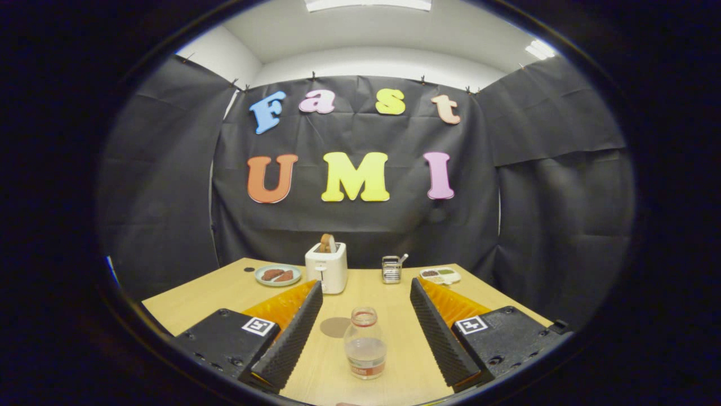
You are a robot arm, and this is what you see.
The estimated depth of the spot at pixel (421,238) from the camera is 92.3 cm.
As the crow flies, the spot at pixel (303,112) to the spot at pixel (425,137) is 75.3 cm.
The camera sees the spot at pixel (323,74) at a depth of 98.6 cm.
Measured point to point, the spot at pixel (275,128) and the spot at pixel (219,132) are 44.7 cm apart.
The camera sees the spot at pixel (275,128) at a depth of 93.0 cm.
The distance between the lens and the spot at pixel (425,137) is 95.7 cm.
